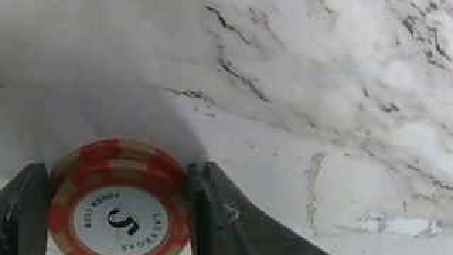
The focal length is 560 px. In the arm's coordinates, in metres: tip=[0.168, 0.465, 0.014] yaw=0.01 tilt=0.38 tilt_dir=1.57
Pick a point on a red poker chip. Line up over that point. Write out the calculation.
Red poker chip: pixel (116, 208)
Where the gripper would land: (129, 175)
Offset right in the image ≈ -0.003 m
Offset up in the image ≈ -0.005 m
Image right, in the arm's axes = (cos(yaw), sin(yaw)) = (cos(0.01), sin(0.01)) = (1.000, 0.010)
Image up, in the arm's axes = (-sin(yaw), cos(yaw)) = (-0.010, 1.000)
Move = offset right × image right + offset up × image up = -0.003 × (1.000, 0.010) + (-0.005) × (-0.010, 1.000) = (-0.003, -0.005) m
Goal = tip + move = (0.168, 0.465) + (-0.003, -0.005) = (0.165, 0.460) m
Length of the move = √((-0.003)² + (-0.005)²) = 0.006 m
Lined up to begin with (within 0.02 m)? 0.006 < 0.02, so yes
